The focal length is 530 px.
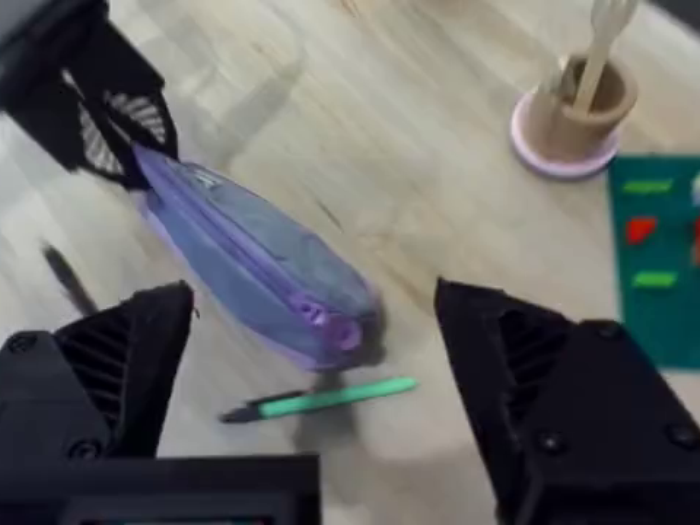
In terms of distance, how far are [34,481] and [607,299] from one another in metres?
0.38

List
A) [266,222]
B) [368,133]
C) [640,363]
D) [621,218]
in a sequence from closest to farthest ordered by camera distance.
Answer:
1. [640,363]
2. [266,222]
3. [621,218]
4. [368,133]

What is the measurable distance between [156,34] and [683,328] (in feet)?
1.64

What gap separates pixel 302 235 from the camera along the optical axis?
36.6 cm

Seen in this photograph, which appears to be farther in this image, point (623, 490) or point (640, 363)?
point (640, 363)

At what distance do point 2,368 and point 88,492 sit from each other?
52mm

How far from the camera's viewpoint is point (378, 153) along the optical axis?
1.443 feet

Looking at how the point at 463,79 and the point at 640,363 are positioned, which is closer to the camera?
the point at 640,363

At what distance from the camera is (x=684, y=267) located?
1.264 ft

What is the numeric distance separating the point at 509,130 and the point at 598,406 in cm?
33.9

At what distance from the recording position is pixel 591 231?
406 millimetres

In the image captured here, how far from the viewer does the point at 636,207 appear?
402mm

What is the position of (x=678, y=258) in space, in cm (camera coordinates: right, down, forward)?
(22.7, -0.3, 38.7)

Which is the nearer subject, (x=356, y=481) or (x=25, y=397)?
(x=25, y=397)

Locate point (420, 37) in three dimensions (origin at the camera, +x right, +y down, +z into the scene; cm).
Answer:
(6.1, -19.7, 46.7)

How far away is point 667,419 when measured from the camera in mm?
116

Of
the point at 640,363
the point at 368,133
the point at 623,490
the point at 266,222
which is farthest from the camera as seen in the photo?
the point at 368,133

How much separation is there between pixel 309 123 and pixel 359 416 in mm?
243

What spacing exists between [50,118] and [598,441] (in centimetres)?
33.9

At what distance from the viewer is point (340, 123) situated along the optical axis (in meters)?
0.45

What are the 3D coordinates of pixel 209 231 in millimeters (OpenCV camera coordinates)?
(-91, -20, 339)

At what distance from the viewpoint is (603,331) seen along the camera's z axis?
0.465 feet

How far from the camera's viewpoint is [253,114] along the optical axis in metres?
0.46
